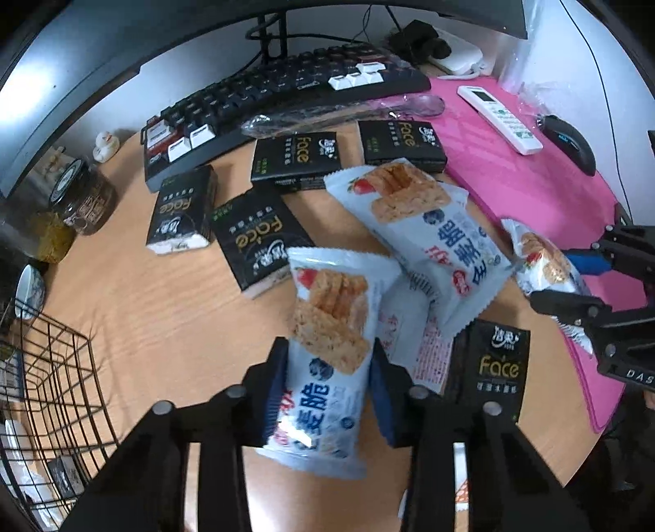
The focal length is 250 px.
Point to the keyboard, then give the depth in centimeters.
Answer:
(286, 94), 18.4 centimeters

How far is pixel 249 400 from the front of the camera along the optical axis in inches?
2.98

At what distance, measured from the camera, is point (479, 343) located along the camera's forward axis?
11.1 centimetres

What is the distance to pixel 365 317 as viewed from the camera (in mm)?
108

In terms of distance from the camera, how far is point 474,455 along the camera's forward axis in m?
0.052

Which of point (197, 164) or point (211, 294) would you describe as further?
point (197, 164)

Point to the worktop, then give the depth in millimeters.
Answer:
(155,319), 144 millimeters

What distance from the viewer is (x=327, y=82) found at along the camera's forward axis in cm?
18.9

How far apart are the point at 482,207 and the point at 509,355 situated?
11.4cm

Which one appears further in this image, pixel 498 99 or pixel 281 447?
pixel 498 99

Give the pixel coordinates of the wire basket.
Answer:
[57, 380]

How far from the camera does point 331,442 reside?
9.1 centimetres

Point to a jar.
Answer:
(82, 197)

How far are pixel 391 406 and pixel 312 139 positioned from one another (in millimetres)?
172

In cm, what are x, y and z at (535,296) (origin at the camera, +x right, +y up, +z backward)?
(13.2, -1.1, -11.6)

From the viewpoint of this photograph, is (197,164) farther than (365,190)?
Yes

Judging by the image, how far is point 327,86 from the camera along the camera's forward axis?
0.188 m

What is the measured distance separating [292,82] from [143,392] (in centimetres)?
28.9

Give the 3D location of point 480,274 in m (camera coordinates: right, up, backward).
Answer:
(0.072, 0.002, -0.101)

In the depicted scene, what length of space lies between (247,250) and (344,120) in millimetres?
148

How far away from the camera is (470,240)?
10.5cm
